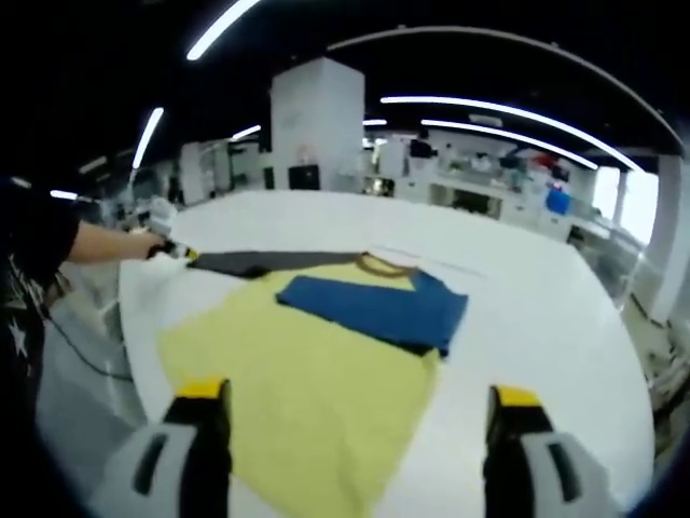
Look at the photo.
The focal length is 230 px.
the garment @ (313, 378) depth (from camera) = 23 cm
viewer distance to the spot at (334, 148) = 264 cm
the spot at (376, 242) depth estimate = 58 cm
range to the spot at (397, 93) = 348 cm
the spot at (321, 190) vs the spot at (485, 139) closest = the spot at (321, 190)
distance from the garment @ (313, 378) to the spot at (397, 93) = 527 cm
the spot at (376, 242) ↔ the spot at (321, 190) distance = 246 cm
